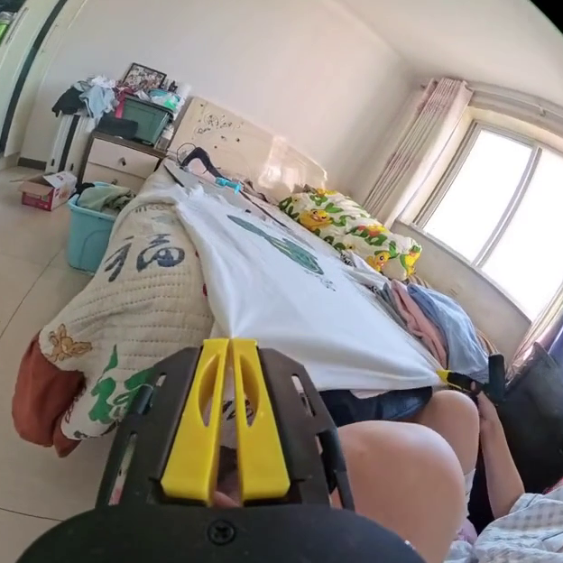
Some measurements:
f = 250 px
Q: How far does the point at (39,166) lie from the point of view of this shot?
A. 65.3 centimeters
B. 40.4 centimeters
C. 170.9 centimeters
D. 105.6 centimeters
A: C
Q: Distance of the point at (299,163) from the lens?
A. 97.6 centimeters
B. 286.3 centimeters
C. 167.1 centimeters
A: B
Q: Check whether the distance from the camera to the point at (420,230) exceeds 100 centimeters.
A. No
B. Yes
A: B
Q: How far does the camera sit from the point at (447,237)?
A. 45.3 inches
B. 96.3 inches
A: B
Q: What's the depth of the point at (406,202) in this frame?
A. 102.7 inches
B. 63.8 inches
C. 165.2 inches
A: A
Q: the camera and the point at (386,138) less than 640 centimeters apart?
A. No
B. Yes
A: B
